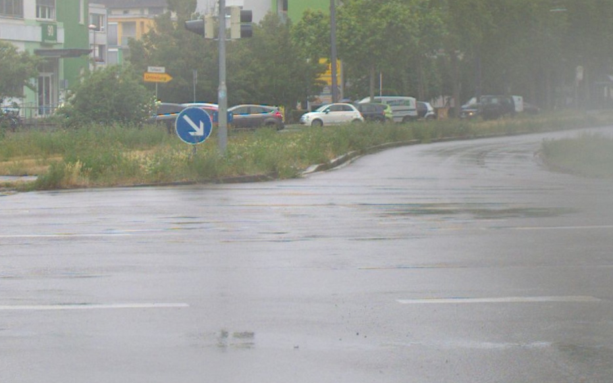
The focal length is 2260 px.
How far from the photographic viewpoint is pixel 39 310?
50.1 ft

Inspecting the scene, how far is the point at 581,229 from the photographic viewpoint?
2289 centimetres

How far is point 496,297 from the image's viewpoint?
16.2 m

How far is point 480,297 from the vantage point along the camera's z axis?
54.0 ft

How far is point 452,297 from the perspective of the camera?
16.2 metres

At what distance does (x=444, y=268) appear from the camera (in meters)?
18.7
